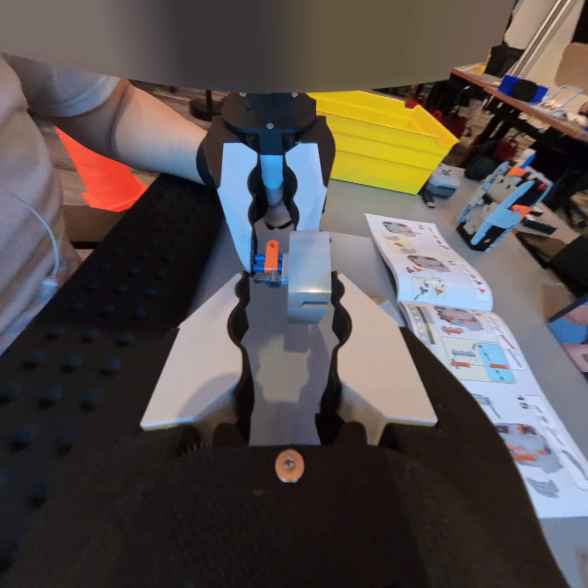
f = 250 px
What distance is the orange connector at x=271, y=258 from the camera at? about 0.148 m
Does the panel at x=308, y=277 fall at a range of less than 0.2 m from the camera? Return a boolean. true
